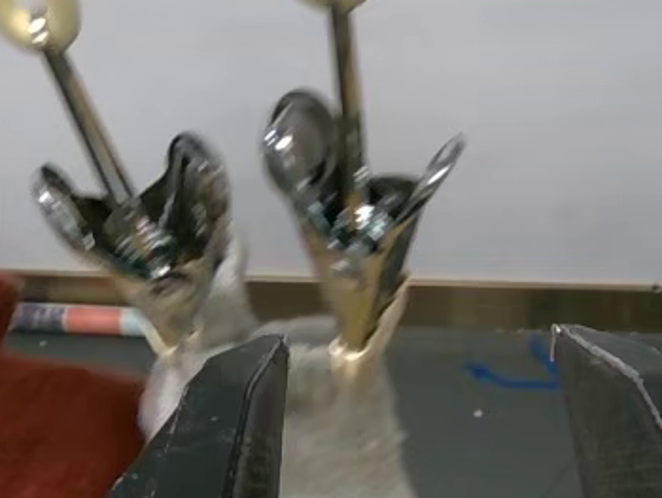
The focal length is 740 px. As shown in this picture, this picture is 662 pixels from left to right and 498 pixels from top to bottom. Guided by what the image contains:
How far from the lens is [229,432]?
0.238 ft

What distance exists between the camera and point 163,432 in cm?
7.7

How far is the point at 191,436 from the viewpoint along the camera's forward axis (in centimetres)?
7.3

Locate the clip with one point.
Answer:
[354,233]

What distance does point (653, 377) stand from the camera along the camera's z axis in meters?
0.076

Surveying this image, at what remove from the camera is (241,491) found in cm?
6.8
